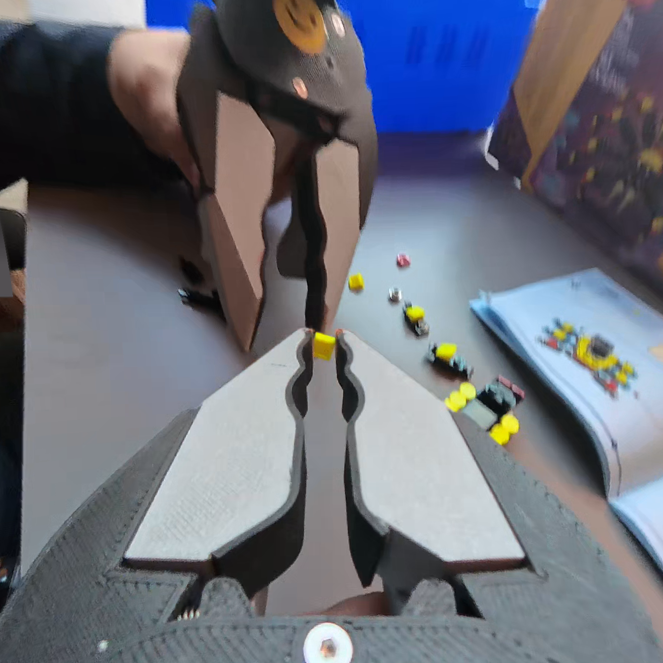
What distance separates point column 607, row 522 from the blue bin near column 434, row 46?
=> 33.4 centimetres.
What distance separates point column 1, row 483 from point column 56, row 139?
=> 22.9 centimetres.
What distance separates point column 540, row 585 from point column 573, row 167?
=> 31.7 centimetres.
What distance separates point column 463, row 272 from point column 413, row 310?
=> 5.9 centimetres.
